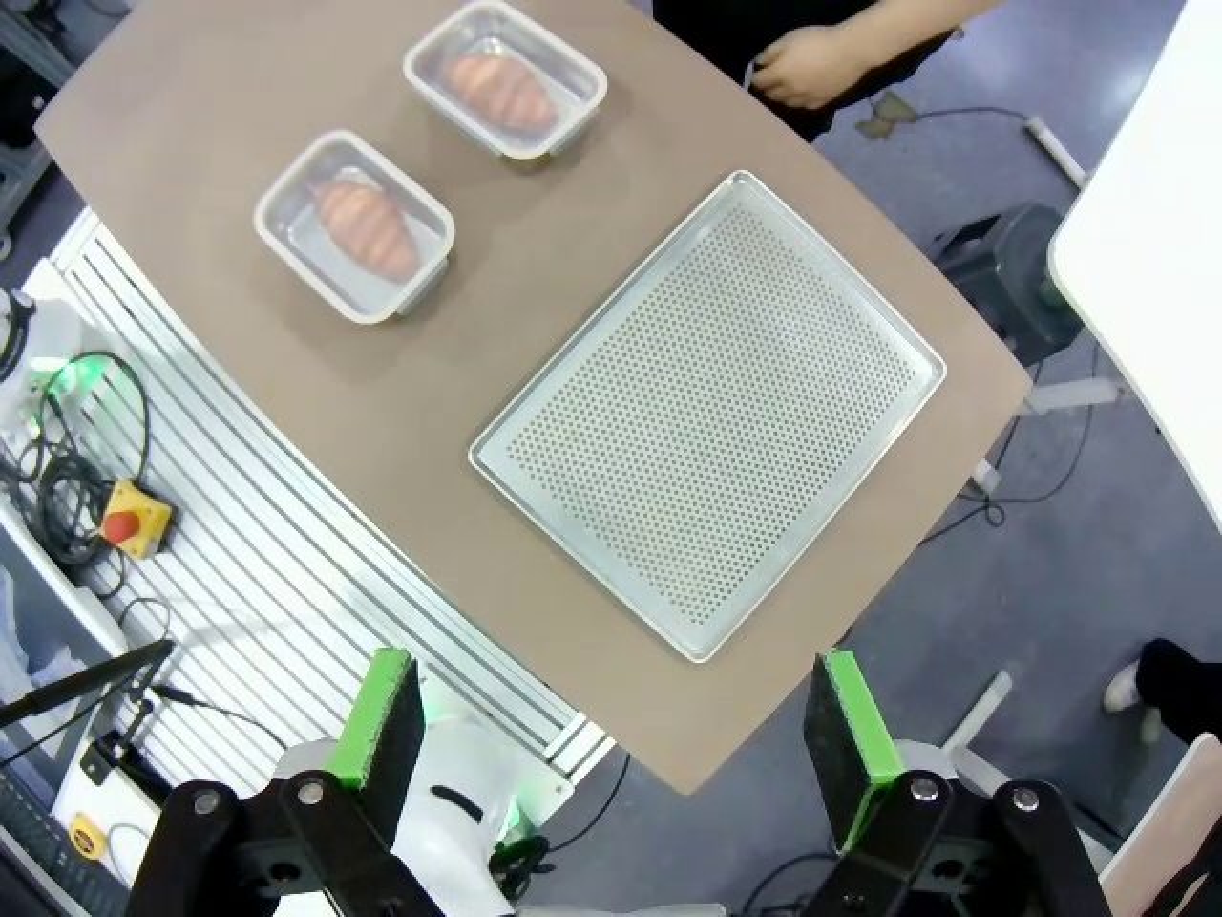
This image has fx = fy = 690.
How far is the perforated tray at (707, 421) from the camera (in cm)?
67.7
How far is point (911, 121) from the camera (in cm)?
160.0
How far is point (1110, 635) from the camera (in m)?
1.617
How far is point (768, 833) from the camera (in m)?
1.571
